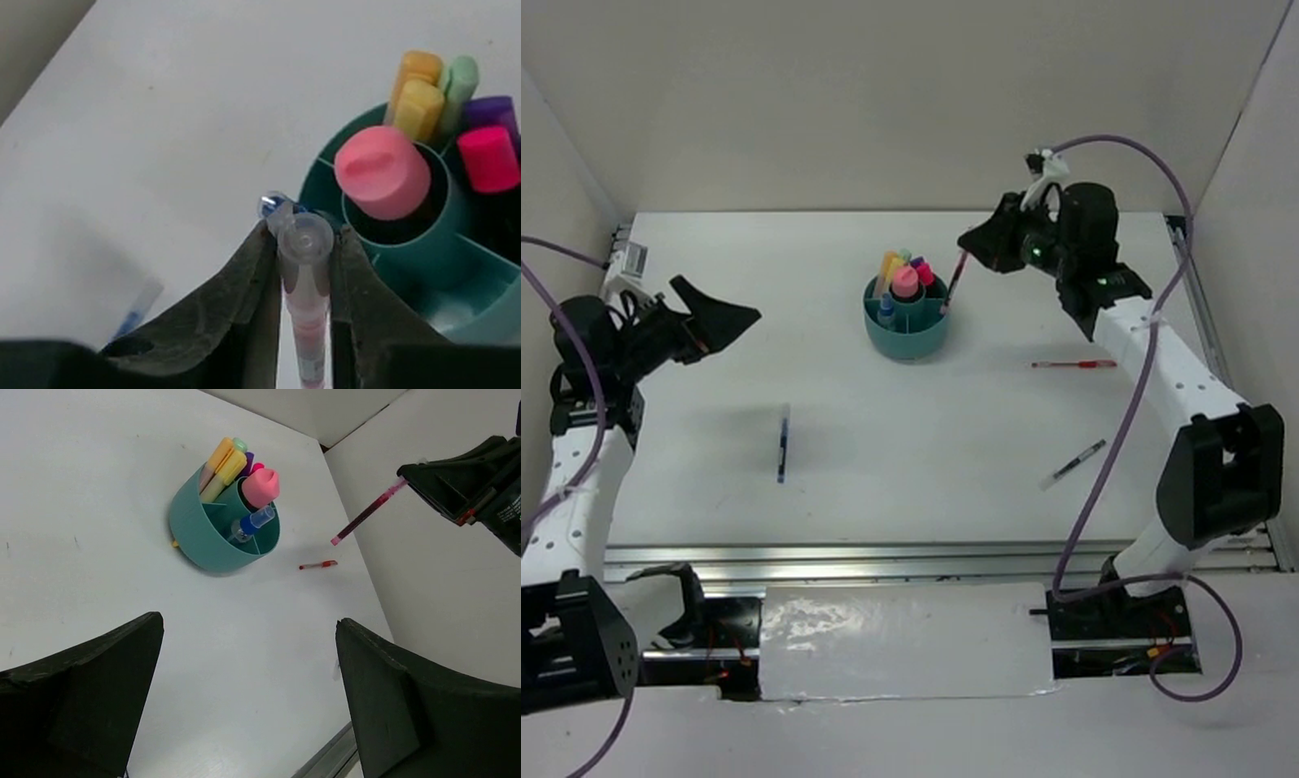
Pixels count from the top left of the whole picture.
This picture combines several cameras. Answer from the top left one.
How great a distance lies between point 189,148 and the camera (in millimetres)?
583

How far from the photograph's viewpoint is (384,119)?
0.369 m

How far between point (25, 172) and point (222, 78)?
0.855ft

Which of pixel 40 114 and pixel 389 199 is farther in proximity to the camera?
pixel 40 114

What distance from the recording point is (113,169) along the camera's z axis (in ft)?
2.056

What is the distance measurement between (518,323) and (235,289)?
29.3cm

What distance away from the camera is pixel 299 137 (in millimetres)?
519

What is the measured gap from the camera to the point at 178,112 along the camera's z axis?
0.609 m

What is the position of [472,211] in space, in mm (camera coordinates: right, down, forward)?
(118, 10, 327)

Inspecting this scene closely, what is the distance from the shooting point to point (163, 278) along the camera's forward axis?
1.764 ft

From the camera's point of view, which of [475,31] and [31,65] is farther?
[31,65]

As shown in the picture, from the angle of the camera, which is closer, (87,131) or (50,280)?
(50,280)

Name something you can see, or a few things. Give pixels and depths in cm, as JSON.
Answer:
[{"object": "magenta marker", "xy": [491, 159], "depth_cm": 30.1}]

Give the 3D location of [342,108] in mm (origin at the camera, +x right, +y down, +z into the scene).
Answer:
(70, -73, 506)

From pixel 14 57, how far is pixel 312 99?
446 mm

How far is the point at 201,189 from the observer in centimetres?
55.4

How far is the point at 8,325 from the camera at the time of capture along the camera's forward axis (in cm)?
61.8
